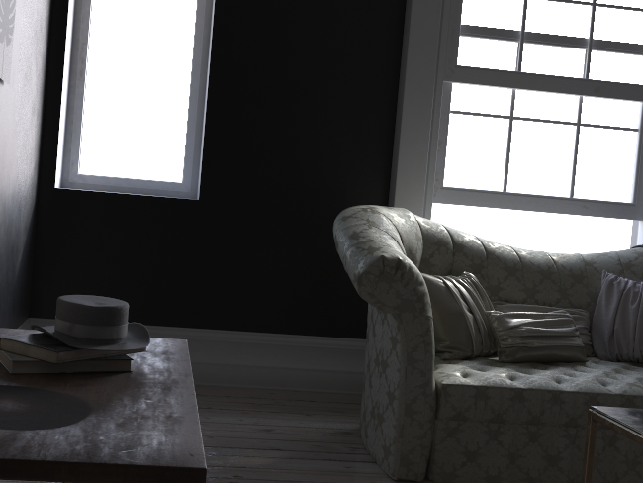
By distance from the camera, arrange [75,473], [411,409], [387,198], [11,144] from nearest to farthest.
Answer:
[75,473] < [411,409] < [11,144] < [387,198]

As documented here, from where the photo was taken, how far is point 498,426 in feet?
12.3

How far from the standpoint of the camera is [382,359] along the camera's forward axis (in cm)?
390

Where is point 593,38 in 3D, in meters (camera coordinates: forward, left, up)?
(5.38, -1.63, 1.23)

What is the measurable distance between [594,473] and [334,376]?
6.04 feet

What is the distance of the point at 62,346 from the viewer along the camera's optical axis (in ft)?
6.14

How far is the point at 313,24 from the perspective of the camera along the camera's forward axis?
16.9ft

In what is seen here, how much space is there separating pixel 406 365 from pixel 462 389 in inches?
10.7

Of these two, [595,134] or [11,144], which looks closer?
[11,144]

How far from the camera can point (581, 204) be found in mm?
5459

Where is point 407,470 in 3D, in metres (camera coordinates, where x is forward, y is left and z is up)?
(3.67, -0.35, -0.95)

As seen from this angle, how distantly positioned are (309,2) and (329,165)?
967 mm

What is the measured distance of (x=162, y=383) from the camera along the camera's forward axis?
73.7 inches

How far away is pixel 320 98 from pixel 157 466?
4.06 meters

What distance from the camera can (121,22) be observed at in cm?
529

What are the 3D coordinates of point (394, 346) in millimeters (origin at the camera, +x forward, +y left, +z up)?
(3740, -306, -445)

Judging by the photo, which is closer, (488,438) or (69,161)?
(488,438)

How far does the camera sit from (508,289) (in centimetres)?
471

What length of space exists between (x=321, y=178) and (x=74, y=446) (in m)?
3.94

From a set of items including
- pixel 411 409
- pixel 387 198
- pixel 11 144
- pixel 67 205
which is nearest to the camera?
pixel 411 409

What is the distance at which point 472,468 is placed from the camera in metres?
3.70

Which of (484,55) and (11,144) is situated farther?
(484,55)

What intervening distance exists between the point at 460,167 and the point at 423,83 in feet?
1.85
